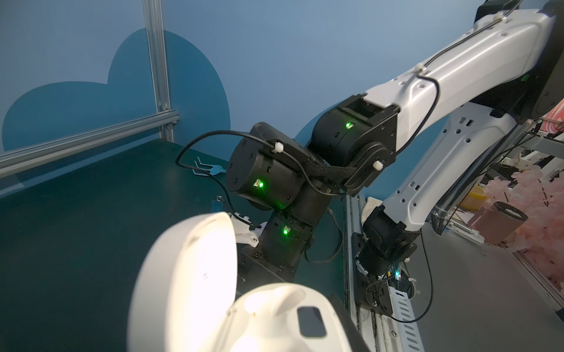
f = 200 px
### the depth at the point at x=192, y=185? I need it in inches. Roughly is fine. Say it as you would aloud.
Twenty-two inches

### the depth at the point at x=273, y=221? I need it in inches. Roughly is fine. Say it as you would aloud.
Nine inches

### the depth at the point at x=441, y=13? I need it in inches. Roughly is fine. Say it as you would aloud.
Eighteen inches

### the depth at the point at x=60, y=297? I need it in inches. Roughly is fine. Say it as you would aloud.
Twelve inches

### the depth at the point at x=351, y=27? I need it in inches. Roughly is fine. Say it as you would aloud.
Twenty inches

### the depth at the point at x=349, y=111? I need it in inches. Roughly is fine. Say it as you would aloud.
Eight inches

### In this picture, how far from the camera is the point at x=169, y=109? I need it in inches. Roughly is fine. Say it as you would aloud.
Twenty-eight inches

